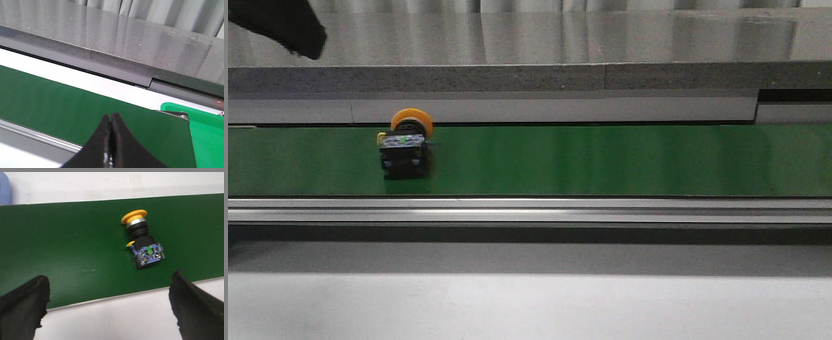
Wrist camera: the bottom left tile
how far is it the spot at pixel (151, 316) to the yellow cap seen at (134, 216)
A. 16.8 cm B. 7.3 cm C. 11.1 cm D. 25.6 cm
A. 16.8 cm

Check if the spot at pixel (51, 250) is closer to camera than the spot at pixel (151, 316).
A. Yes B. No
A. Yes

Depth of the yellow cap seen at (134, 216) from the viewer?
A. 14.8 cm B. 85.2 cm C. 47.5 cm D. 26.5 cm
D. 26.5 cm

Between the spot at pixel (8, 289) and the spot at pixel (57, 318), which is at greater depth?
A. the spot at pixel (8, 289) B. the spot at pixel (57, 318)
B. the spot at pixel (57, 318)

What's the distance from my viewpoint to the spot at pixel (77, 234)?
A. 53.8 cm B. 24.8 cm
B. 24.8 cm

